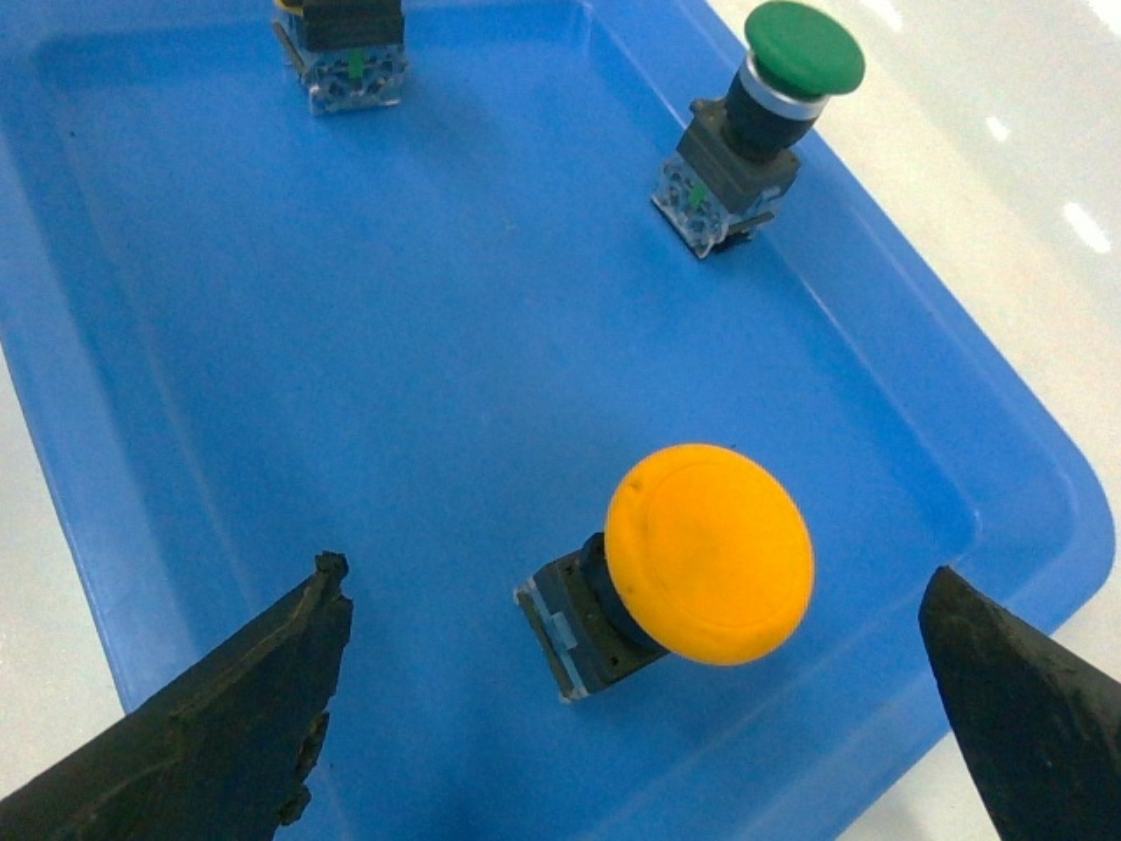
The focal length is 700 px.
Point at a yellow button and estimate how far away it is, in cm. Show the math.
Pixel: (706, 538)
Endpoints: (629, 473), (789, 633)
Apparent size = √((789 - 629)² + (633 - 473)²) = 226 px
Physical size ≈ 3.7 cm
Depth = focal length × physical size / apparent size = 700 × 3.7 / 226 = 11.5 cm
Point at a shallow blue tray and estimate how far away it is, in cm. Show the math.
Pixel: (394, 337)
Endpoints: (30, 420), (1051, 420)
Apparent size = 1051 - 30 = 1021 px
Physical size ≈ 27.7 cm
Depth = focal length × physical size / apparent size = 700 × 27.7 / 1021 = 19.0 cm
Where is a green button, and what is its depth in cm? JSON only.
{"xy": [808, 56], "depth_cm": 19.5}
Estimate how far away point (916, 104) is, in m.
0.360
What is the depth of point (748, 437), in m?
0.223
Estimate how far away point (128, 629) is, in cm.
12.7
